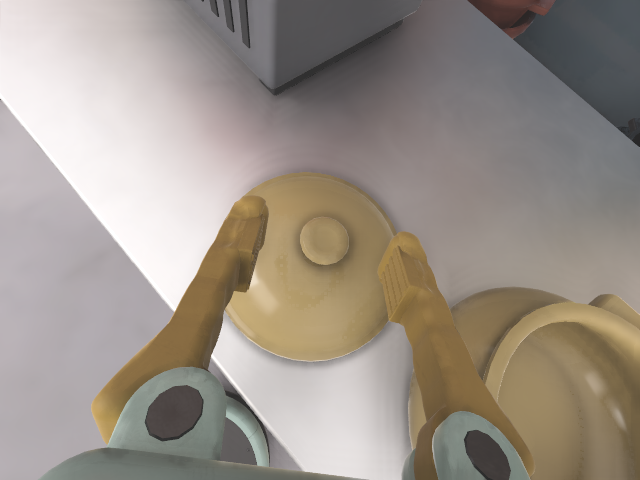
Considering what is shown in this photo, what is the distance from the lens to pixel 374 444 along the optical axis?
17.9 centimetres

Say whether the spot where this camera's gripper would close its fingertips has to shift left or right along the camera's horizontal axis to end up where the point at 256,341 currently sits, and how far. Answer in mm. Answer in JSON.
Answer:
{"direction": "left", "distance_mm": 46}

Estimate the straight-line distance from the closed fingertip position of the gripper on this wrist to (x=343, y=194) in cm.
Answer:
7.7

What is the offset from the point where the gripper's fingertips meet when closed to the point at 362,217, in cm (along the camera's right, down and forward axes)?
(2.8, -1.7, 6.0)

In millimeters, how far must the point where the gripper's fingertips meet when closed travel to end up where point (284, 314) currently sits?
63

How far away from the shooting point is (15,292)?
35.92 inches

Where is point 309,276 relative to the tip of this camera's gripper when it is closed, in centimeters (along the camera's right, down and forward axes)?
(-1.0, 2.3, 3.4)

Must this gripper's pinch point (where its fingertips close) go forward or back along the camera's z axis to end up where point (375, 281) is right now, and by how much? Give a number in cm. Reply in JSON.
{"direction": "forward", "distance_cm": 4.8}

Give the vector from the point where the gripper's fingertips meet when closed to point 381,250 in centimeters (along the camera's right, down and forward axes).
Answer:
(4.1, 0.7, 5.7)

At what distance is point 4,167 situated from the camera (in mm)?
1029

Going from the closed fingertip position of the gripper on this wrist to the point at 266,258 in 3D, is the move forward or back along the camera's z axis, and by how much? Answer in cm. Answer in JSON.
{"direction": "forward", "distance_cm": 3.6}

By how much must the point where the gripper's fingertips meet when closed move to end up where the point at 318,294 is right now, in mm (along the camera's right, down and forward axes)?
(-4, 35, 33)

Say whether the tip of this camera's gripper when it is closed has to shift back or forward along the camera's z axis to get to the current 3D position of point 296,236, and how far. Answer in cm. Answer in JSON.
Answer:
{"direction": "forward", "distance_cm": 4.0}

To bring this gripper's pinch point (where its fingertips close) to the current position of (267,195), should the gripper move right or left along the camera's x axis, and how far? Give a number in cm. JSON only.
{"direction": "left", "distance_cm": 4.2}

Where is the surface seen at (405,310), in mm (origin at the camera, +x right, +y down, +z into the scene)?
(35, 29, 109)

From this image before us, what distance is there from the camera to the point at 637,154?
32.3 centimetres

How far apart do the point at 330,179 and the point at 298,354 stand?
0.136 meters

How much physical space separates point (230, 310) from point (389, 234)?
129 millimetres

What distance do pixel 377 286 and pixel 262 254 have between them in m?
0.082

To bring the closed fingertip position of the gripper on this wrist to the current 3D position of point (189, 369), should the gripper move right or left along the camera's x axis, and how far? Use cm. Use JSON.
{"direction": "left", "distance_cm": 3.1}
